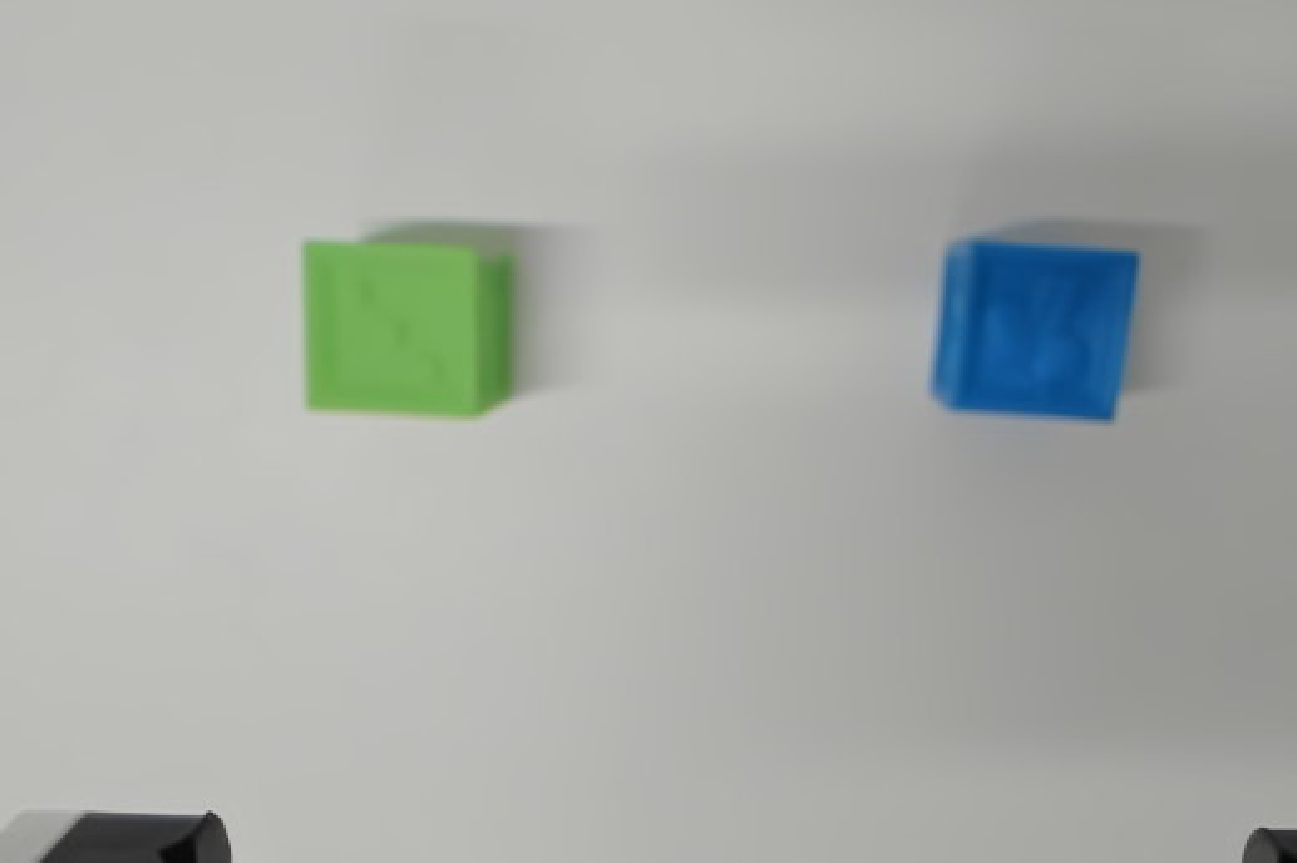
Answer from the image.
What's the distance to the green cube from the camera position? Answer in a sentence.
It's about 40.9 cm away.
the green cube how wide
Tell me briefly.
Maybe 7.0 cm.
